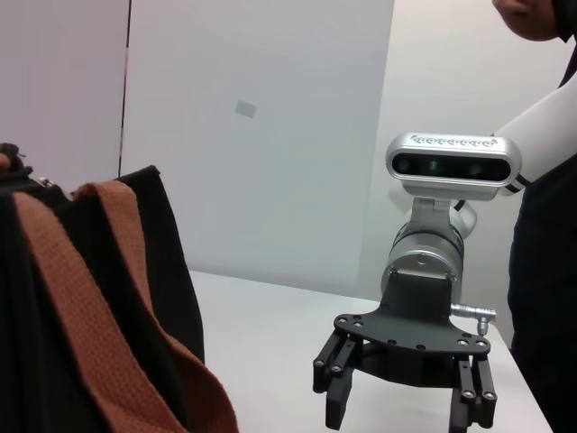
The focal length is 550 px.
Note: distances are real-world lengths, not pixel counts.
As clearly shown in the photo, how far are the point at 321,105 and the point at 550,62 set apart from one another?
3.256ft

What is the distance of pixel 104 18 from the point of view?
0.838 meters

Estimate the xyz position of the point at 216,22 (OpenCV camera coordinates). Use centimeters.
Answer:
(-10.4, -31.1, 87.2)

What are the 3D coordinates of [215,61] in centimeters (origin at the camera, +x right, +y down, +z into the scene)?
(-10.8, -25.1, 88.1)

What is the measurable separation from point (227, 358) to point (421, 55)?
1240 mm

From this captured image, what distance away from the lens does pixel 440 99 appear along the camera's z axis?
1579mm

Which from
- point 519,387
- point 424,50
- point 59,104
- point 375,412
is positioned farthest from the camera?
point 424,50

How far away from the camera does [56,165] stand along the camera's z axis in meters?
0.769

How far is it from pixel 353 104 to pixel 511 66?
903 mm

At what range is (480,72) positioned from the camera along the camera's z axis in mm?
1553

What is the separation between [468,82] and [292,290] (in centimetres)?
98.8

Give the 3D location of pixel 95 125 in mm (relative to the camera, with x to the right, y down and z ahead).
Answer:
(-287, -143, 848)

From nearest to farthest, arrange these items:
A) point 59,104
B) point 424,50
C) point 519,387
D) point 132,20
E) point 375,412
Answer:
point 375,412, point 519,387, point 59,104, point 132,20, point 424,50

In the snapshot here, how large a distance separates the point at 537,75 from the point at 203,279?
1.179 metres

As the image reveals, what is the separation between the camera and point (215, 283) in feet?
2.829

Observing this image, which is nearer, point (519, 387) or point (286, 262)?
point (519, 387)

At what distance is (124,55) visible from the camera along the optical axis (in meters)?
0.908

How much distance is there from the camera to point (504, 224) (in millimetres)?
1630

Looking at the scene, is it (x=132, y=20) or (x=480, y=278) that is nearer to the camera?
(x=132, y=20)

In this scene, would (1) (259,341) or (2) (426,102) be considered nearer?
(1) (259,341)

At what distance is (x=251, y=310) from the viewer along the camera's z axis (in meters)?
0.756

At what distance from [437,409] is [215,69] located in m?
0.604

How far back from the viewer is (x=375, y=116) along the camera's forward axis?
0.851 m
